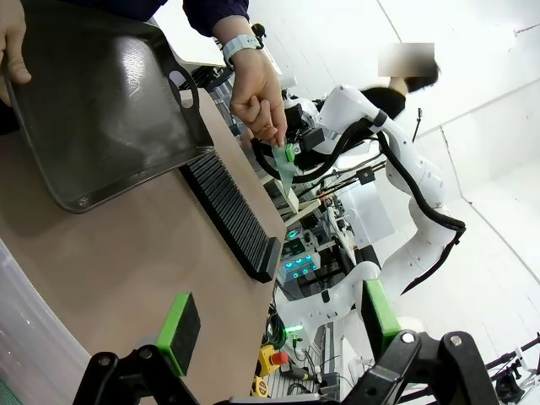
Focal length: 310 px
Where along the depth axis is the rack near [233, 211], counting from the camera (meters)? Measured from the camera, the rack near [233, 211] is 0.754 m away.
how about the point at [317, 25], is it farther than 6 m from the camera no
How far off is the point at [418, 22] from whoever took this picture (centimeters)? Seen from the camera, the point at [418, 22] lies at a depth of 329.1 cm.
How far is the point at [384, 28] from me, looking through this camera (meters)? The point at [384, 28] has a depth from the camera of 3.418 m.
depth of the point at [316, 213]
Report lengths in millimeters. The z-distance from the camera to the point at [316, 213] is 2605 mm.
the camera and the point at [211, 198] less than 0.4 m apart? no
